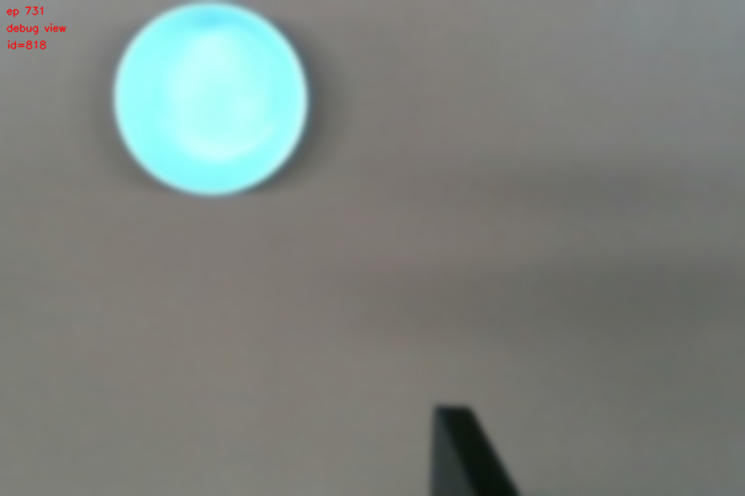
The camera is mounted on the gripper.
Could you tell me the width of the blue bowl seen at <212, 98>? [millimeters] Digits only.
123
